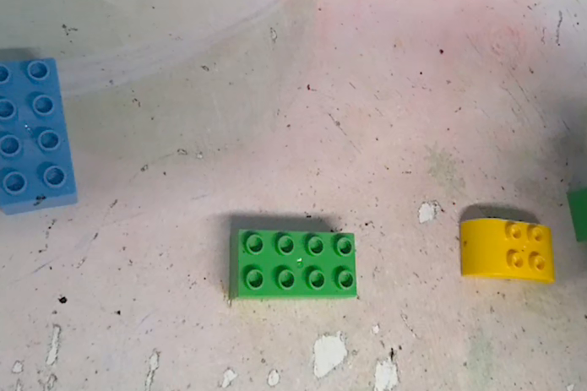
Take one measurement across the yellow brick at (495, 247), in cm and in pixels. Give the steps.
Real size ~ 5.7 cm
Edge pixels: (461, 245), (553, 253)
Size in pixels = sqrt((553 - 461)**2 + (253 - 245)**2) = 92 px
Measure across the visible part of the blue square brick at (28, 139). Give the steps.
Real size ~ 6.5 cm
Edge pixels: (17, 61), (39, 208)
Size in pixels = sqrt((39 - 17)**2 + (208 - 61)**2) = 149 px
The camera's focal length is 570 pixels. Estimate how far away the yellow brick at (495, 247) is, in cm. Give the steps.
Depth = focal length * real size / size in pixels = 570 * 5.7 / 92 = 35.3 cm
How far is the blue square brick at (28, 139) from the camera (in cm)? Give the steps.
Depth = focal length * real size / size in pixels = 570 * 6.5 / 149 = 24.9 cm
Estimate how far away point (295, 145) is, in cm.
32.6
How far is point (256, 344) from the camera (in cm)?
29.0
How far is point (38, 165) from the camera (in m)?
0.256
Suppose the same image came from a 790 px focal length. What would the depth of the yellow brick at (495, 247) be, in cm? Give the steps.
Depth = focal length * real size / size in pixels = 790 * 5.7 / 92 = 48.9 cm
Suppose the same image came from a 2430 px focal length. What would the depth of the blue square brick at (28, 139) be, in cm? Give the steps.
Depth = focal length * real size / size in pixels = 2430 * 6.5 / 149 = 106.0 cm
